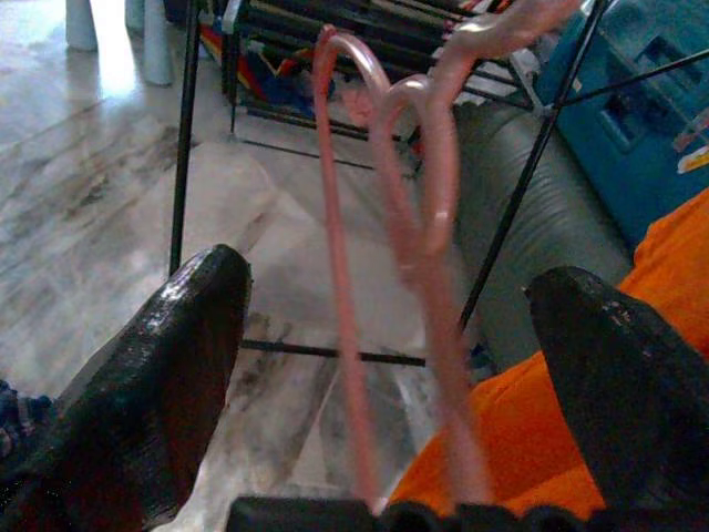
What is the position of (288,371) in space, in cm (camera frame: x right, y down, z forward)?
(-12.8, 21.0, 85.1)

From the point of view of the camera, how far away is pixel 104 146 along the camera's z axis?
3.495ft

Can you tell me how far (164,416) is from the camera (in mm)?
63

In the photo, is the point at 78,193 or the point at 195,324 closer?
the point at 195,324

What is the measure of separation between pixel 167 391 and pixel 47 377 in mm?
833

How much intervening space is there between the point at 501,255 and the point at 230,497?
0.625 meters

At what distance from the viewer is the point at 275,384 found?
32.67 inches

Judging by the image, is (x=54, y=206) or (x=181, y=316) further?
(x=54, y=206)

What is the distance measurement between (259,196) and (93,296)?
1.426ft

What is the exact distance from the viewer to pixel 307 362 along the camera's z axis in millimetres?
873

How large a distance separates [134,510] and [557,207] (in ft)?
2.671

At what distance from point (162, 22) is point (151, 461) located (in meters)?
1.358

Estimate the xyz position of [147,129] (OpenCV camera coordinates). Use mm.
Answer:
(-532, -337, 1144)

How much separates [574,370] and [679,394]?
0.023 m

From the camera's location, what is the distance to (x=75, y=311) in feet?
2.642

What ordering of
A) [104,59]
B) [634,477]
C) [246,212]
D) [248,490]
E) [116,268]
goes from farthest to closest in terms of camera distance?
[104,59] > [246,212] > [116,268] > [248,490] > [634,477]

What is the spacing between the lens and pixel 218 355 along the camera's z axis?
8.2 cm

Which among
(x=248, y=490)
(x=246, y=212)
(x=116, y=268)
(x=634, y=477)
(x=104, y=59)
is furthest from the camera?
(x=104, y=59)

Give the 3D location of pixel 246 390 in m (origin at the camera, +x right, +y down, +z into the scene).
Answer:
(-0.196, 0.232, 0.806)

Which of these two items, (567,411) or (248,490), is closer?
(567,411)

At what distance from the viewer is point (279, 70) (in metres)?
1.297

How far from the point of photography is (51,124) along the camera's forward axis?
1060mm

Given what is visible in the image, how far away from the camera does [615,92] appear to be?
72.9cm
